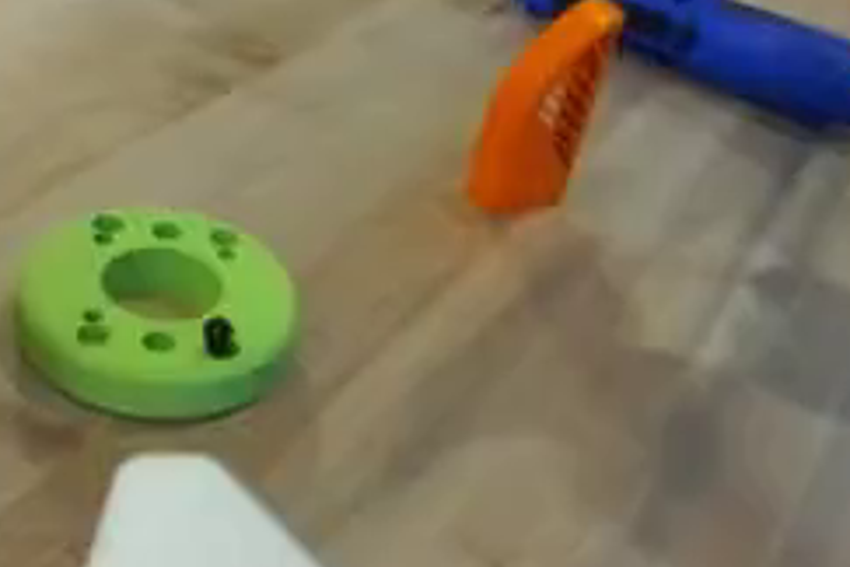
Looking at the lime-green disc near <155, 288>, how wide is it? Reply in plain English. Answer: It's about 8.4 centimetres across.
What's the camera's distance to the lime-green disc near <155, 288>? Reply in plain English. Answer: 42.3 centimetres from the camera.
